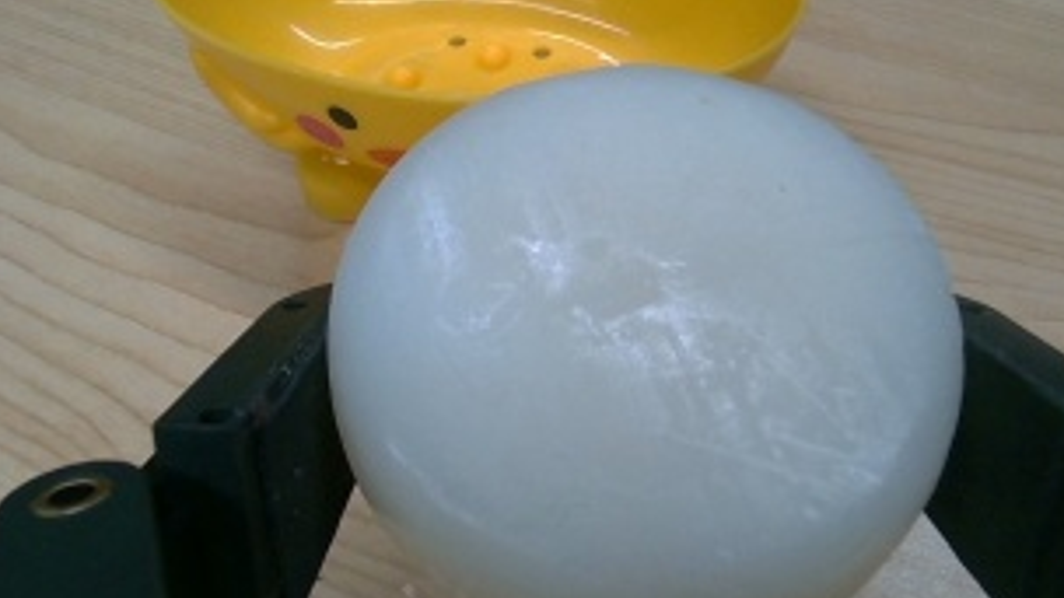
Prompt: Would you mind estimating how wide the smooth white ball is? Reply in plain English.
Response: 5.7 cm or so.

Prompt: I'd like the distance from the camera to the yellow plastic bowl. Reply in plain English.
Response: I'd estimate 18.4 cm.

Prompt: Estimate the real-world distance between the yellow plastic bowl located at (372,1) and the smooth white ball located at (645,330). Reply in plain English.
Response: The distance is about 14.9 cm.

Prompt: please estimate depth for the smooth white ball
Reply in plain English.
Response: Roughly 6.6 cm from the viewpoint.

